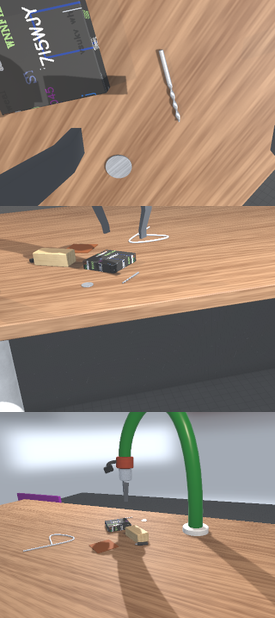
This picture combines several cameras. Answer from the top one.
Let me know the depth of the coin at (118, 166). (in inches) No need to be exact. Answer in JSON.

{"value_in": 9}

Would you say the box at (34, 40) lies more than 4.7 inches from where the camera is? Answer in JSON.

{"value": true}

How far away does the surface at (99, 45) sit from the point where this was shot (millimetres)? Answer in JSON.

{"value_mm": 206}

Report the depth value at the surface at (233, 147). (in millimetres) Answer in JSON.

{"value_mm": 229}

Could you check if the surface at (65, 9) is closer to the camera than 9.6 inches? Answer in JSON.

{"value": true}

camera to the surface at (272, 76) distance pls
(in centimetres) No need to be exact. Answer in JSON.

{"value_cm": 21}

